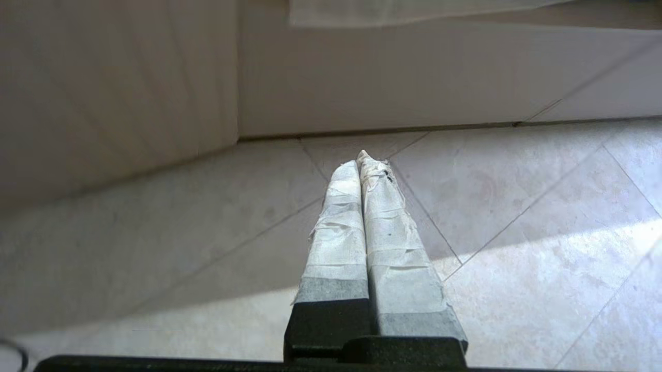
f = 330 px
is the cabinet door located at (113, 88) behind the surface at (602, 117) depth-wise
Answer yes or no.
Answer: No.
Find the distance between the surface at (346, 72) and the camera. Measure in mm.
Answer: 596
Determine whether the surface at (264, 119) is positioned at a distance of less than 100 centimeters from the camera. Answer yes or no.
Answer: Yes.
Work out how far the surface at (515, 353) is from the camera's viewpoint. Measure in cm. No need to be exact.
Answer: 80
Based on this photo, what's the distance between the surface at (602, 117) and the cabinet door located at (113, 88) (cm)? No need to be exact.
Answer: 134
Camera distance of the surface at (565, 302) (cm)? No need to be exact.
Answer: 88
